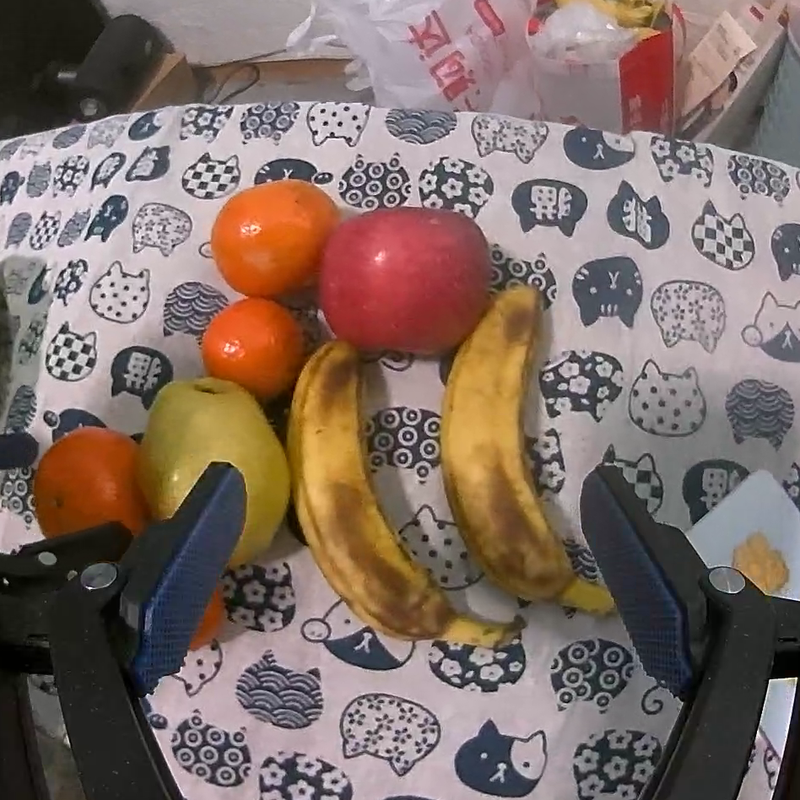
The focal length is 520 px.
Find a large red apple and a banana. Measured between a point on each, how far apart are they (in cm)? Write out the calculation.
Large red apple: pixel (402, 274), depth ≈ 20.0 cm
Banana: pixel (487, 476), depth ≈ 19.7 cm
Gap in the image plane ≈ 8.5 cm
Depth gap = 20.0 - 19.7 = 0.3 cm
Total distance = sqrt(gap in the image plane^2 + depth gap^2) = sqrt(8.5^2 + 0.3^2) = 8.5 cm
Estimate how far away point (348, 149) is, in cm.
28.9
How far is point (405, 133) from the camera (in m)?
0.279
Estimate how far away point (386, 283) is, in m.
0.202
